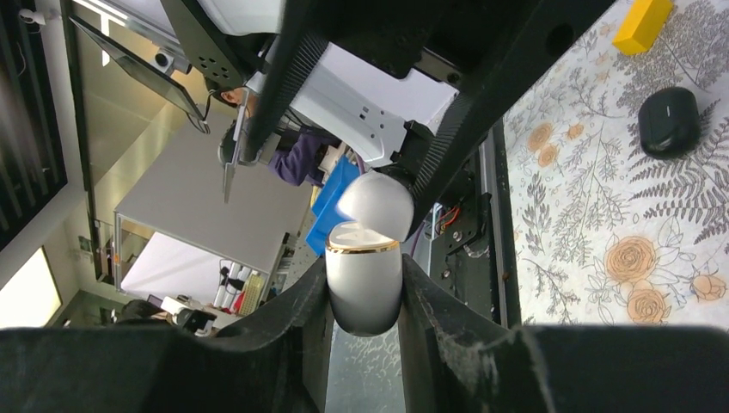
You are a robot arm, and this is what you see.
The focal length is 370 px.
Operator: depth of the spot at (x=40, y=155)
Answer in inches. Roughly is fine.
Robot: 125 in
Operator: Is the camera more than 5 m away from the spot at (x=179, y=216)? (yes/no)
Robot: no
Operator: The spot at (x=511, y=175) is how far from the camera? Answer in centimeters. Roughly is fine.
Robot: 48 cm
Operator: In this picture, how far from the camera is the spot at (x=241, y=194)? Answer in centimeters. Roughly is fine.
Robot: 249 cm
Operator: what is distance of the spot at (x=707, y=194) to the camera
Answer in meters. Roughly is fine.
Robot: 0.26 m
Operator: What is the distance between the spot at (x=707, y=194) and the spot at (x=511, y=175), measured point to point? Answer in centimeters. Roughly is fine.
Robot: 23 cm
